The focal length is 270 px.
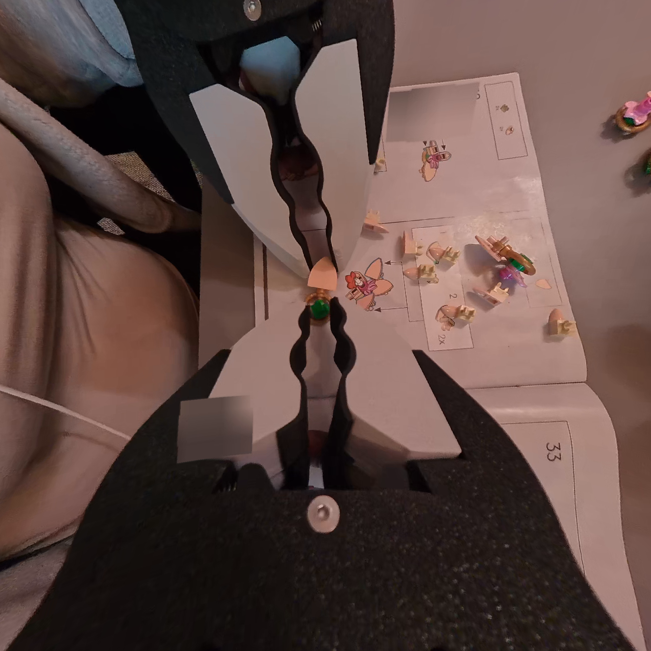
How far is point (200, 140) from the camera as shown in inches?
4.40

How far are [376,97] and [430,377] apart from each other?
10.8 centimetres

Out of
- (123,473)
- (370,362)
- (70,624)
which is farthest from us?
(370,362)

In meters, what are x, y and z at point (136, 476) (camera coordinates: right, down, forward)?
(-0.040, 0.032, 0.058)

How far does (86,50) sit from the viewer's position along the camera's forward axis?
0.175 m

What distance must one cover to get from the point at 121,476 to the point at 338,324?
8.4 cm

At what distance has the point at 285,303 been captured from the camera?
0.162 metres

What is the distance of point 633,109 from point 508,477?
23.5 cm

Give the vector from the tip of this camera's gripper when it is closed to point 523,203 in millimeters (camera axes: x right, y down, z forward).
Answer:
(120, -63, 21)

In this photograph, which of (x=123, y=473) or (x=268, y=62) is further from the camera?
(x=268, y=62)

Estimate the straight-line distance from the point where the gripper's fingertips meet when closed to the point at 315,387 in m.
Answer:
0.046

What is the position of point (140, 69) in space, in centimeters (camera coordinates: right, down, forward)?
(-6.7, -9.3, 9.9)

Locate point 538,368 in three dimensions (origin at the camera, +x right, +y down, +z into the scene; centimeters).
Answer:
(11.5, 2.3, 14.8)

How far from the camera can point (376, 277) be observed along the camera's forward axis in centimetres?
16.2

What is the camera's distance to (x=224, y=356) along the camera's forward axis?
0.091m

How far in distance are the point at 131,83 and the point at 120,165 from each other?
38.56 inches

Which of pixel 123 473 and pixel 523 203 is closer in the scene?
pixel 123 473

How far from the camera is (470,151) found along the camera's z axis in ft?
0.565

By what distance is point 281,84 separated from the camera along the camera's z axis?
122mm

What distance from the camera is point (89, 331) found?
0.188m

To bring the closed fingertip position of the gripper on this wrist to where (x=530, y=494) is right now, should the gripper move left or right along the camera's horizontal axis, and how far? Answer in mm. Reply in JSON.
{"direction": "right", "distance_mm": 43}

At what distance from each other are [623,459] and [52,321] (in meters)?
0.329

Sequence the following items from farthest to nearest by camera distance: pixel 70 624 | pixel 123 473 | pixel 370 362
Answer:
pixel 370 362
pixel 123 473
pixel 70 624

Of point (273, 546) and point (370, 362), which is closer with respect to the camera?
point (273, 546)

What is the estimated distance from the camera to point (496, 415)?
0.141m

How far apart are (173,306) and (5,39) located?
0.187 meters

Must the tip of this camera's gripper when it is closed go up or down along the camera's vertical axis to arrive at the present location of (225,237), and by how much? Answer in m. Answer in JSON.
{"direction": "up", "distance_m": 0.045}
